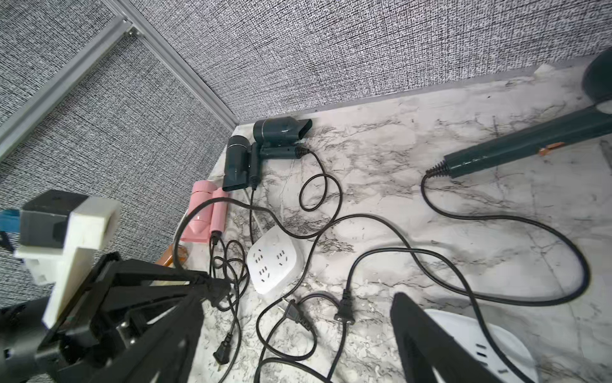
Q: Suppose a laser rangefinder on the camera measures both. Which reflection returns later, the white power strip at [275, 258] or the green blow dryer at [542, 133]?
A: the white power strip
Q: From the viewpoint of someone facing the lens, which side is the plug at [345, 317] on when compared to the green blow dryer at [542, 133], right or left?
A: right
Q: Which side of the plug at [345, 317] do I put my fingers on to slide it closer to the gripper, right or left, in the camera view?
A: right
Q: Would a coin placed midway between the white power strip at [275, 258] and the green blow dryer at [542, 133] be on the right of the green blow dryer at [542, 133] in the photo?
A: no
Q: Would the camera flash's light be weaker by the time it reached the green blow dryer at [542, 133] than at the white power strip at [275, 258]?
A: no
